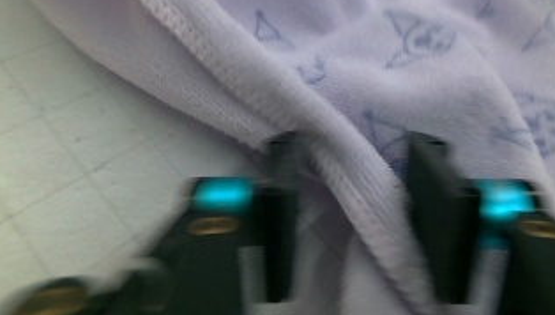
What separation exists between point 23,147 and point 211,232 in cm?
7.4

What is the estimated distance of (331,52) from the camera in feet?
0.405

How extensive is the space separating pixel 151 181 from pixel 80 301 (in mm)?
59

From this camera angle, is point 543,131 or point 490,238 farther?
point 543,131

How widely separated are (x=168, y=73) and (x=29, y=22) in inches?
2.60

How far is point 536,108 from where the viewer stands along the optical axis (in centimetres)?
12.5

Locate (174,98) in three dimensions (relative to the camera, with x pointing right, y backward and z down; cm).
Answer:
(-2.7, -10.5, -1.6)

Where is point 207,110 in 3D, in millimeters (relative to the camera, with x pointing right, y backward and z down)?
(-18, -102, -12)

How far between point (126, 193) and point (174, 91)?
32mm

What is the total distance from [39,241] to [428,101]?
10.9cm

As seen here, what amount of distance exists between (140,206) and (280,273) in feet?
0.166

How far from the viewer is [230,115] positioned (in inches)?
4.01

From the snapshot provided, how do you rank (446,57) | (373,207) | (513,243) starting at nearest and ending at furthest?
(513,243), (373,207), (446,57)

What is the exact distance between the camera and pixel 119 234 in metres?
0.105

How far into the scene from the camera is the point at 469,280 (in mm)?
72

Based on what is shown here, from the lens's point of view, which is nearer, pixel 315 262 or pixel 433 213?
pixel 433 213

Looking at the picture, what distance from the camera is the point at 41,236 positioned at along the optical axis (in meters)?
0.102

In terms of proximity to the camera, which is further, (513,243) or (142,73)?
(142,73)

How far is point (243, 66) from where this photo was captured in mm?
96

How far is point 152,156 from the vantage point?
0.385 ft

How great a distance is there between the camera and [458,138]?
0.106 m

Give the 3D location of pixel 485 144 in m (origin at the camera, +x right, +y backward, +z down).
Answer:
(0.060, -0.106, -0.004)

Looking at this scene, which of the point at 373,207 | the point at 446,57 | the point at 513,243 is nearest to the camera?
the point at 513,243
